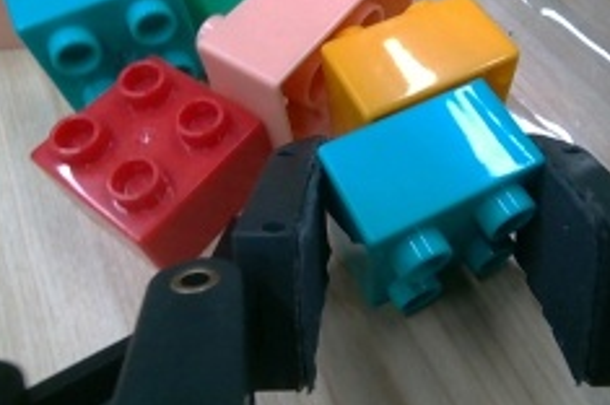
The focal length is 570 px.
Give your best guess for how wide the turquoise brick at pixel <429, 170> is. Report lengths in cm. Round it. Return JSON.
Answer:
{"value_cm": 3}
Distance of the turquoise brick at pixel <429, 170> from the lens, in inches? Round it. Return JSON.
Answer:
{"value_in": 3}
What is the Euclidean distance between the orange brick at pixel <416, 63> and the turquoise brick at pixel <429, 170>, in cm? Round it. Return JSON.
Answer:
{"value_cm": 3}
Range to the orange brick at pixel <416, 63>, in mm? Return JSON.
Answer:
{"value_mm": 100}
